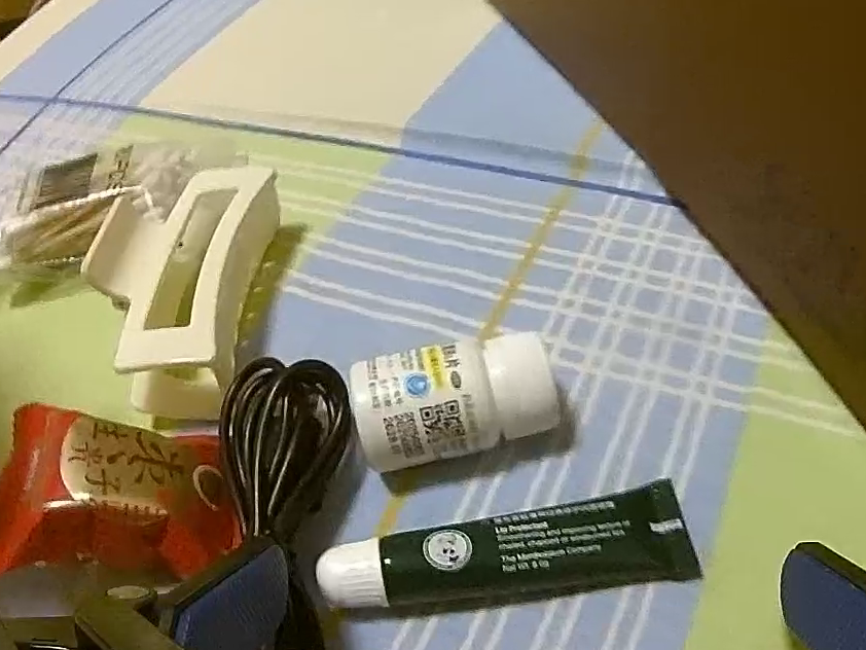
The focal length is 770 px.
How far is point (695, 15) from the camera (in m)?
0.187
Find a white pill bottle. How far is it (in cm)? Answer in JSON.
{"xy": [449, 404], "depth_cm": 17.6}
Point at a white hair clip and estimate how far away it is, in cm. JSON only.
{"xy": [197, 281], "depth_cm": 20.8}
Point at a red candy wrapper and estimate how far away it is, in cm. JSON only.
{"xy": [95, 497], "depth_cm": 15.2}
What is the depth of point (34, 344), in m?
0.230
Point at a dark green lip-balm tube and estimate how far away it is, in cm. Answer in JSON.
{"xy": [527, 545], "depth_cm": 16.6}
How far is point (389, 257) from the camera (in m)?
0.243
